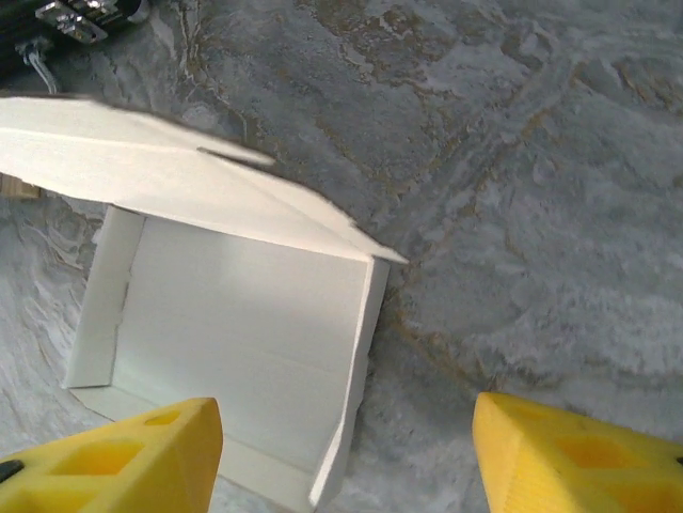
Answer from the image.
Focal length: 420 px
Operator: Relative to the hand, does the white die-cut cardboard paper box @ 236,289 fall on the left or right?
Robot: left
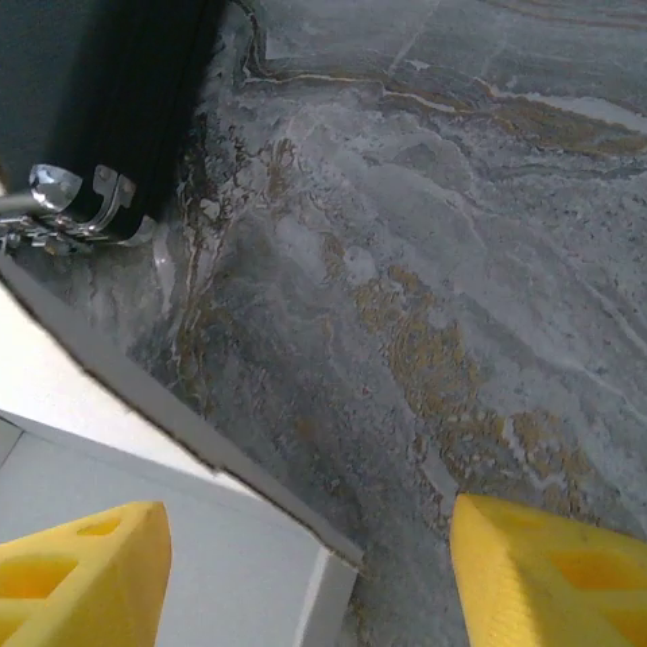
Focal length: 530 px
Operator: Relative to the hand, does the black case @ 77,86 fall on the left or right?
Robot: left
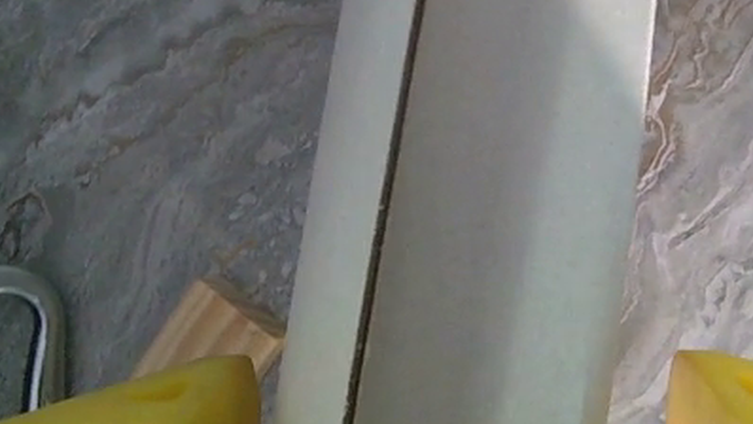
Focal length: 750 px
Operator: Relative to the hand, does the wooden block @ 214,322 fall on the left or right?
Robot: left
